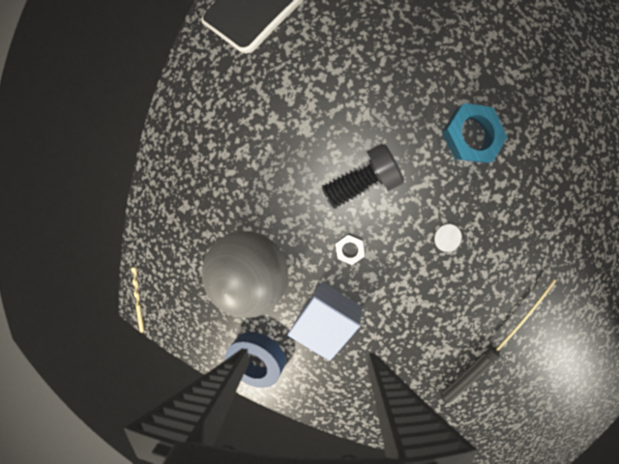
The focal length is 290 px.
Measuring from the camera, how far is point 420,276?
0.691 ft

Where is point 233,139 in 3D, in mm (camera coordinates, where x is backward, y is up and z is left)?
(-220, 75, 62)

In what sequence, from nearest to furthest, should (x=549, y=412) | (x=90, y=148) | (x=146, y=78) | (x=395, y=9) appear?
1. (x=395, y=9)
2. (x=549, y=412)
3. (x=146, y=78)
4. (x=90, y=148)

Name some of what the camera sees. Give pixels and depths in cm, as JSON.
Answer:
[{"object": "coin", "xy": [448, 237], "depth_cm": 19.7}, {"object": "ball", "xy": [245, 274], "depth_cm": 17.7}, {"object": "bolt", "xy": [364, 178], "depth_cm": 18.3}, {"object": "nut", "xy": [350, 256], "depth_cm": 21.4}, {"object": "block", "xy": [326, 321], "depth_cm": 20.2}, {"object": "screwdriver", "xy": [483, 362], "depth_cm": 20.1}]

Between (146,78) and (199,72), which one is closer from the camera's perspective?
(199,72)

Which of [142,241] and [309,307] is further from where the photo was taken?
[142,241]

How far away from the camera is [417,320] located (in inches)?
8.62

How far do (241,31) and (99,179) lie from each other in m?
1.800

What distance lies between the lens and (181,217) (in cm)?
24.8

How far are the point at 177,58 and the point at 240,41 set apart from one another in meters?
0.072

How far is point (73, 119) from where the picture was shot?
1428 millimetres

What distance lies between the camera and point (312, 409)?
0.876 ft

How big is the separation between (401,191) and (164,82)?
0.234 meters

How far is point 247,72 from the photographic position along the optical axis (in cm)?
20.5

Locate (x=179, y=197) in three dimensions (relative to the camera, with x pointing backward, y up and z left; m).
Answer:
(-0.244, 0.031, 0.119)

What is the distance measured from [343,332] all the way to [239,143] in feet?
0.548

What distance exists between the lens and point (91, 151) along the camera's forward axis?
1431mm

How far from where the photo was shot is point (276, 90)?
20.3cm
